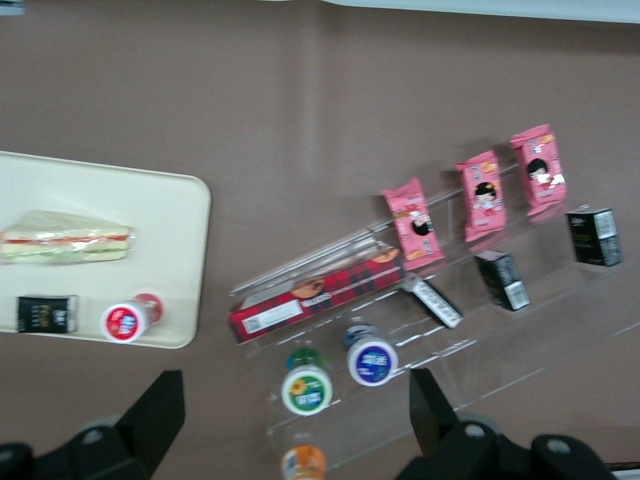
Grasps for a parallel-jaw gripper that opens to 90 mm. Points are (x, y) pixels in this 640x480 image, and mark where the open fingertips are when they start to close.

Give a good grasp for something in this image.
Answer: [[340, 369], [396, 339]]

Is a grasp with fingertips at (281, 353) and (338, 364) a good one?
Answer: No

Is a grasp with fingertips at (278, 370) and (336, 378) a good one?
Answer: Yes

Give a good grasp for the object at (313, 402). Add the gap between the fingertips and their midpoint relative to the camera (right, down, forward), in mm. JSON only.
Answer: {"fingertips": [[275, 384], [337, 379]], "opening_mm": 76, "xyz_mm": [-22, 173, 471]}

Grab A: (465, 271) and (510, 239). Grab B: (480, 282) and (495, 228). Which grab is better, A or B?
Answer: A

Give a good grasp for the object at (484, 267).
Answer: [[479, 290], [516, 263]]

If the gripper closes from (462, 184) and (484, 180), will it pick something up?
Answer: No

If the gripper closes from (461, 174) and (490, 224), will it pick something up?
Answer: No

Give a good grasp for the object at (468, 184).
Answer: [[447, 203], [503, 190]]

